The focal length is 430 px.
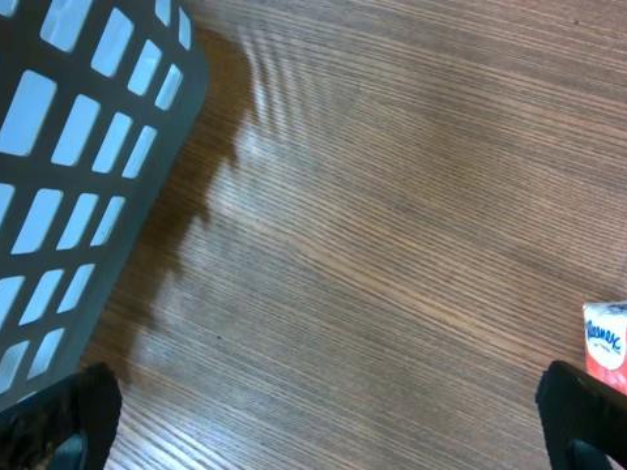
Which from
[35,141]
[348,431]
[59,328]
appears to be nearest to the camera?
[35,141]

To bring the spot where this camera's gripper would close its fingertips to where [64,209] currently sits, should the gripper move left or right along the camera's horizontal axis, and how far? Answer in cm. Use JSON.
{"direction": "left", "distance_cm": 10.3}

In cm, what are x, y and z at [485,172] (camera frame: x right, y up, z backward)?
(9.2, 3.3, -22.2)

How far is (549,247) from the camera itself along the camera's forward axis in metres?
0.214

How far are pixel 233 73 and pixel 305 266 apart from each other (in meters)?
0.122

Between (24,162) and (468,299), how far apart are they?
20.3 cm

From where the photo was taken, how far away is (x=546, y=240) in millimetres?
214

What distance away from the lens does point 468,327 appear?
221mm

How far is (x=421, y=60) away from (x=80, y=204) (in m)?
0.184

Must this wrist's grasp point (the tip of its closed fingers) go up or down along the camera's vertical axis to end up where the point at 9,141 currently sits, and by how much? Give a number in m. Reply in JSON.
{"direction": "up", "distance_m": 0.063}

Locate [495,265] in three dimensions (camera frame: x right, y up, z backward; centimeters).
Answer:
(9.6, -1.6, -21.9)

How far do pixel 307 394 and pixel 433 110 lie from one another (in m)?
0.172

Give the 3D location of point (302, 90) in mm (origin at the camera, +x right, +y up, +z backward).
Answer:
(-6, 83, -244)

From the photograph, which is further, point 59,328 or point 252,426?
point 252,426

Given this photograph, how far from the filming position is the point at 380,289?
0.231 metres

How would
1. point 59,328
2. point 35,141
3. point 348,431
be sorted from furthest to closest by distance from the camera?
point 348,431 > point 59,328 > point 35,141

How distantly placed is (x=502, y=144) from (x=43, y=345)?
249mm

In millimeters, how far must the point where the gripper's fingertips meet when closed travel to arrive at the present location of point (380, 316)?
140

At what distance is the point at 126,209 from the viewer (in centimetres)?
22.1

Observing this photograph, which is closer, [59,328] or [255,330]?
[59,328]

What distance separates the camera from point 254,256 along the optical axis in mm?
247

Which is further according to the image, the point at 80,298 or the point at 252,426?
the point at 252,426

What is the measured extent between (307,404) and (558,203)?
6.82 inches

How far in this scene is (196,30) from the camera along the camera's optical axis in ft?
0.851

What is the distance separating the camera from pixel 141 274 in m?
0.261

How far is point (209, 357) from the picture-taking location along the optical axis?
0.822ft

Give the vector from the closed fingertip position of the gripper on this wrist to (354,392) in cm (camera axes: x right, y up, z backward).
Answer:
(2.0, -5.3, -13.7)
